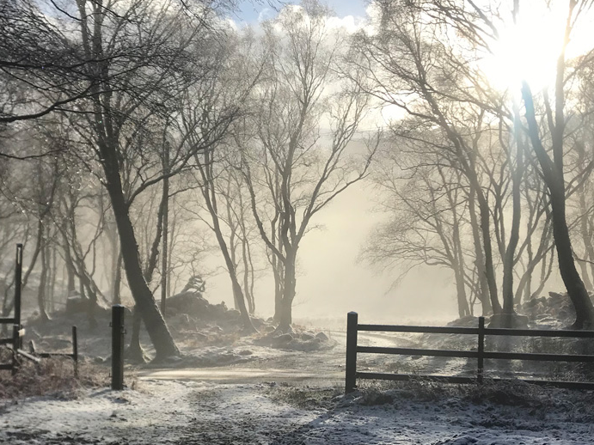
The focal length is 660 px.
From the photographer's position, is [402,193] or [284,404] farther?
[402,193]

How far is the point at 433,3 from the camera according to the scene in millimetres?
18282

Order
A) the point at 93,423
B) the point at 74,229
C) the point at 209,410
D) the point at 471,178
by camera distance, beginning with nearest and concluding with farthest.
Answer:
the point at 93,423 → the point at 209,410 → the point at 471,178 → the point at 74,229

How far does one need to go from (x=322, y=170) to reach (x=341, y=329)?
1081cm

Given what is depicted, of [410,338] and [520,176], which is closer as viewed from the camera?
[520,176]

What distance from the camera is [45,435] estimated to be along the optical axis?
25.8 feet

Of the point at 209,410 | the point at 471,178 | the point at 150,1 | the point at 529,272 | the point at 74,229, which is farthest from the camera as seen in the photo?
the point at 529,272

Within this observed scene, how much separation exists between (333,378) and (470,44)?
10.8 m

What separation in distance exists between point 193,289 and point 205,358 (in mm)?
16142

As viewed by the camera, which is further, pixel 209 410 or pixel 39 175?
pixel 39 175

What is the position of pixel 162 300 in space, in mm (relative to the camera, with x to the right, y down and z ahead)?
(-6984, 4018, 33252)

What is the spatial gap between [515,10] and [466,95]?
108 inches

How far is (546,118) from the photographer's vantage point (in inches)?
1057

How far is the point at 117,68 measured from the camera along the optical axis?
27.4ft

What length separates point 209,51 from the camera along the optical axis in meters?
23.4

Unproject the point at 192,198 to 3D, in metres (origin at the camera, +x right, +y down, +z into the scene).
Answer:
(-6.98, -1.55, 43.25)

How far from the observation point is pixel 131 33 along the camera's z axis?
9607 millimetres

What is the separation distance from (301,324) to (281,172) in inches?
383

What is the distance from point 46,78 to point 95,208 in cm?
3390

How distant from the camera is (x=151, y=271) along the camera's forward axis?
890 inches

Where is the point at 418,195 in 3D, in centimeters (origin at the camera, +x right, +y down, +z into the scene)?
(691, -150, 3958)

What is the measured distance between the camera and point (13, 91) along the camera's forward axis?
8619 mm

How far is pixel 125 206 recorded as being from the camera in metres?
19.9
